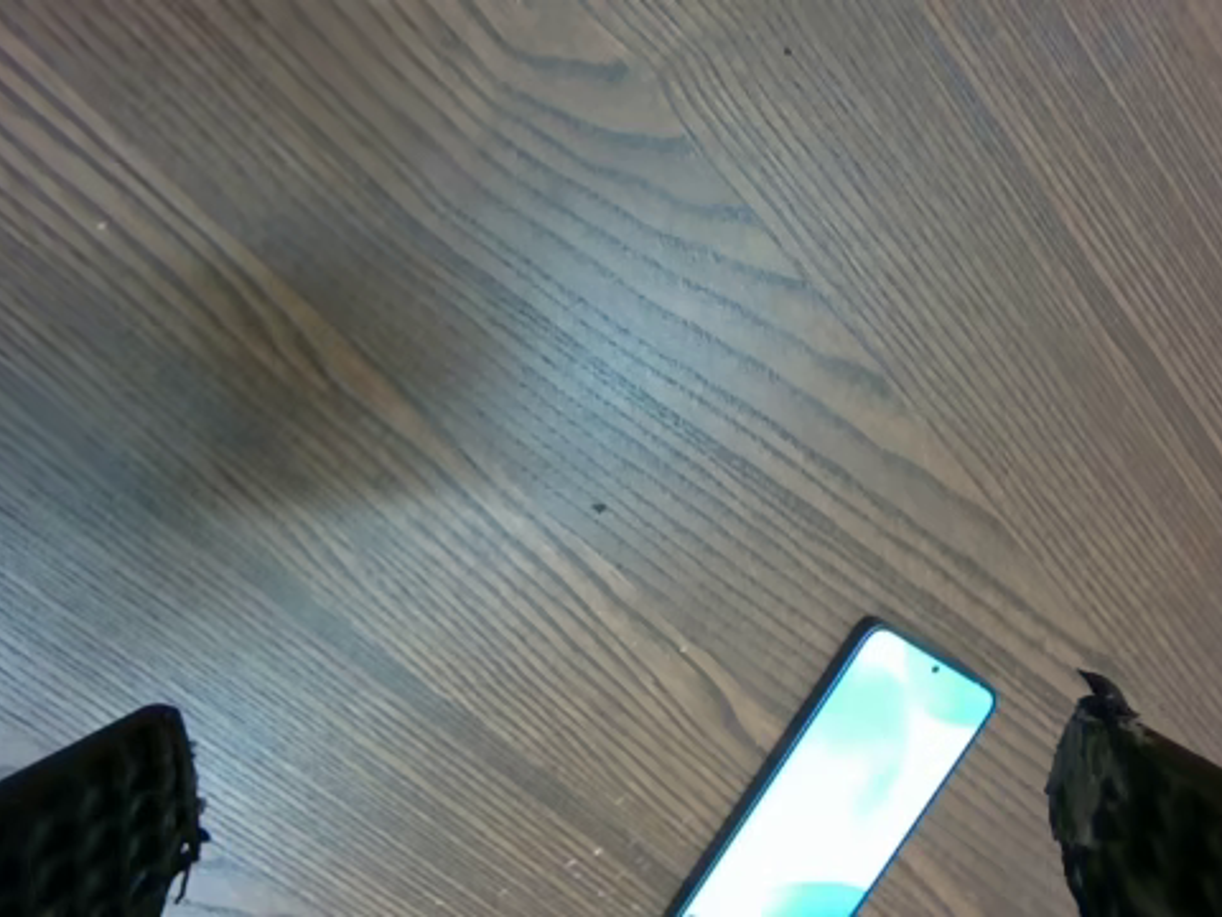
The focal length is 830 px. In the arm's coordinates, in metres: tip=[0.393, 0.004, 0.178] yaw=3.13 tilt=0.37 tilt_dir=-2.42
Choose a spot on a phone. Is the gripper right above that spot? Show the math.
Phone: at (884, 729)
Going straight down, the gripper lands at: (441, 445)
Gap right in the image ≈ 0.172 m
Gap up in the image ≈ -0.123 m
Image right, in the arm's axes = (cos(yaw), sin(yaw)) = (cos(3.13), sin(3.13)) = (-1.000, 0.012)
Image up, in the arm's axes = (-sin(yaw), cos(yaw)) = (-0.012, -1.000)
Move = gap right × image right + gap up × image up = 0.172 × (-1.000, 0.012) + (-0.123) × (-0.012, -1.000) = (-0.171, 0.125) m
Goal = tip + move = (0.393, 0.004) + (-0.171, 0.125) = (0.222, 0.129) m
Length of the move = √((-0.171)² + 0.125²) = 0.212 m
Lined up (within 0.02 m)? 0.212 ≥ 0.02, so no
